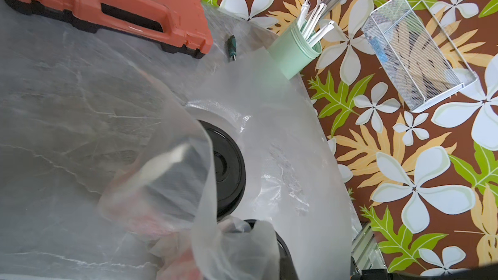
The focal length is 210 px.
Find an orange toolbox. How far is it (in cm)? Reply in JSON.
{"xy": [145, 3], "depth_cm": 33.8}
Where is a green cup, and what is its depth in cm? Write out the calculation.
Location: (291, 52)
Edge pixels: (279, 37), (307, 64)
Apparent size = sqrt((307 - 279)**2 + (64 - 37)**2) = 39 px
Actual size ~ 10.0 cm
Distance from the camera = focal length * actual size / apparent size = 210 * 10.0 / 39 = 53.8 cm
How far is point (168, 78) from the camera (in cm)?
38.3
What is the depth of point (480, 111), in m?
0.537
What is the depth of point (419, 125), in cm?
62.5
